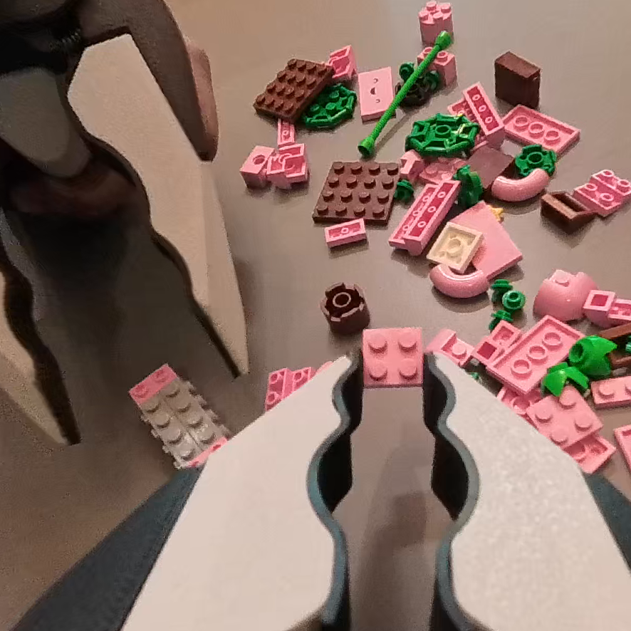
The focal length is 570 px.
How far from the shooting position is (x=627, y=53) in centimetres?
25.8

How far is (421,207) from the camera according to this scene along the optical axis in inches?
9.09

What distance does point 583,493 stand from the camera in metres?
0.081

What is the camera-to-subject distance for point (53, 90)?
207mm

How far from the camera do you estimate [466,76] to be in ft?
0.922

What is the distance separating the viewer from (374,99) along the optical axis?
283 mm

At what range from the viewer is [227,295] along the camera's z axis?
0.616 ft

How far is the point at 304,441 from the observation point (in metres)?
0.099

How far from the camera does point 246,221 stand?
263 millimetres
